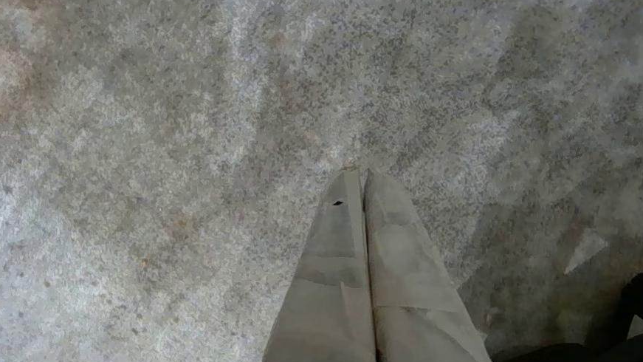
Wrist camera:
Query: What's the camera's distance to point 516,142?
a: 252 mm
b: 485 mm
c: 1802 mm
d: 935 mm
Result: b
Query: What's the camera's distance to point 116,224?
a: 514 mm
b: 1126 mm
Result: a
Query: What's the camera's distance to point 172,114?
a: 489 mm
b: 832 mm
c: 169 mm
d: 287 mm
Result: a
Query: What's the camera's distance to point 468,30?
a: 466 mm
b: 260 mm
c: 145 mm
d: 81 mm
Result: a
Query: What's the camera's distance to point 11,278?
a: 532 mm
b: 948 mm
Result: a
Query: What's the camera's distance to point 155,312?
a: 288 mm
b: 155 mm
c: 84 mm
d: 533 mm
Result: d
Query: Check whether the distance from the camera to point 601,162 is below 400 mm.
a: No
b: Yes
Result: a
